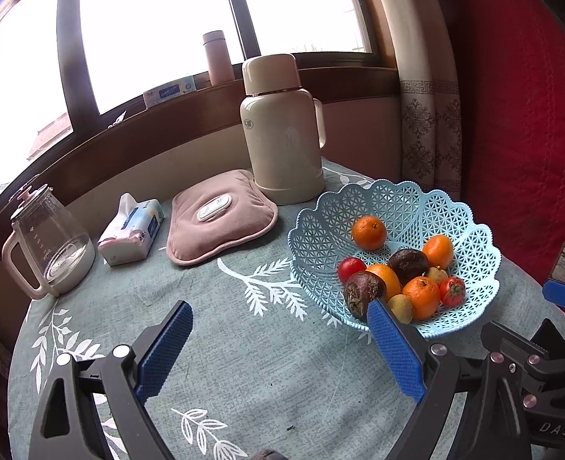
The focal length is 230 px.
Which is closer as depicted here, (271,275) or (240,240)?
(271,275)

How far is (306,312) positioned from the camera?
214 millimetres

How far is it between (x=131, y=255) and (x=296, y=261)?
282 millimetres

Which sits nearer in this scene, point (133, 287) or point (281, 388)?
point (281, 388)

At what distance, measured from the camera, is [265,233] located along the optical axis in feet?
1.043

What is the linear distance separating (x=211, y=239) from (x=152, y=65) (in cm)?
59.1

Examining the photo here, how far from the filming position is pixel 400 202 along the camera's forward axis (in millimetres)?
275

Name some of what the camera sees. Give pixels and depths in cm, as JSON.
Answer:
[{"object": "cream thermos", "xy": [282, 126], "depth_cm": 32.4}, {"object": "light blue lattice basket", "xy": [468, 229], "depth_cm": 20.1}, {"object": "grey-green leaf-print tablecloth", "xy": [214, 351], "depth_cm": 19.2}]

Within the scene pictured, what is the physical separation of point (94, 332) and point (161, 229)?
22.8 cm

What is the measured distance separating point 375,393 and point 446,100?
92.9cm

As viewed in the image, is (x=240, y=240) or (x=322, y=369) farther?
(x=240, y=240)

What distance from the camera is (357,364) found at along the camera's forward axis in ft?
0.528

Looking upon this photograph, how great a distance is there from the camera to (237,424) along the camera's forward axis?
0.132 metres

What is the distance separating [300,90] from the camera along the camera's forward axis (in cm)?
31.6

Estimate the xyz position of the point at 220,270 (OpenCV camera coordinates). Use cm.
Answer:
(-7.6, 4.9, 27.8)

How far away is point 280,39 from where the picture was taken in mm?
574

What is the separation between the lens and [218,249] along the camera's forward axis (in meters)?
0.295

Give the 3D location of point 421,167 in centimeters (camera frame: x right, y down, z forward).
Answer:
(53.4, -24.3, 76.2)
